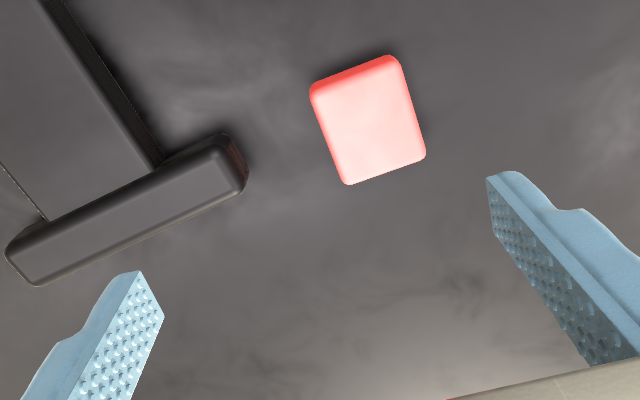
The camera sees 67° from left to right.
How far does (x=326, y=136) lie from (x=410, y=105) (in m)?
0.06

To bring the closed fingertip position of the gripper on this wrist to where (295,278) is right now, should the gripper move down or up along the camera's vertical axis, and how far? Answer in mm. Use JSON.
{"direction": "down", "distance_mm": 48}

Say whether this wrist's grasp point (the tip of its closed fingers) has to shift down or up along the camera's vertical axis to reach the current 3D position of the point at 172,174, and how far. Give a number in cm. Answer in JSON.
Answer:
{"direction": "up", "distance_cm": 3.2}

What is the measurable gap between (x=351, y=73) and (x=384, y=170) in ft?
0.22

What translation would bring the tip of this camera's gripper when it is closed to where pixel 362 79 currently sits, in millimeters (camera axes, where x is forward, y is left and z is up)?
(141, -28, 90)

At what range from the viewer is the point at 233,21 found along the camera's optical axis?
0.31 meters

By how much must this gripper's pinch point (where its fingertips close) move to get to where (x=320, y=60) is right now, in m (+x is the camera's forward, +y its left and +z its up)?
(0.164, -0.002, 0.108)

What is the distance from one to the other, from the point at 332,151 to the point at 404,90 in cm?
5.9

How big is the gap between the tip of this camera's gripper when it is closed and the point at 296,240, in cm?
22.3

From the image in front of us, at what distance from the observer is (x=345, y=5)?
304mm

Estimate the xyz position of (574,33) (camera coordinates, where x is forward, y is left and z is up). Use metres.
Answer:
(0.314, -0.166, 0.108)

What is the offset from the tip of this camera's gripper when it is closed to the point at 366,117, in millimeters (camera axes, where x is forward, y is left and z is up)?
(150, -31, 68)

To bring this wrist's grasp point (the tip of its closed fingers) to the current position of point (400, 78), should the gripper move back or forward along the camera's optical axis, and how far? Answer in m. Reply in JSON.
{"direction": "forward", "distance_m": 0.141}

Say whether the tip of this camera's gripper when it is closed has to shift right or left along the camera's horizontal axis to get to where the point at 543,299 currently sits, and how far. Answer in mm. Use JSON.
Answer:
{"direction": "right", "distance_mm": 56}

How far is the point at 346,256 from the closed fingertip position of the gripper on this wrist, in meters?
0.23

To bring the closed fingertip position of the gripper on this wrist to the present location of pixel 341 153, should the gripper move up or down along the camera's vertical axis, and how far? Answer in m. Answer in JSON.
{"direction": "up", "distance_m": 0.046}

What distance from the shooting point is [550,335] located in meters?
0.42

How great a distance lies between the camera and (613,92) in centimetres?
33.1

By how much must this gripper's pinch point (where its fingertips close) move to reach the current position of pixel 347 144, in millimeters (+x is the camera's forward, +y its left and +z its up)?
(158, -19, 52)

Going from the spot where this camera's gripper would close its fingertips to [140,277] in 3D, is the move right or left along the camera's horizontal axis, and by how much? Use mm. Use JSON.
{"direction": "left", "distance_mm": 56}
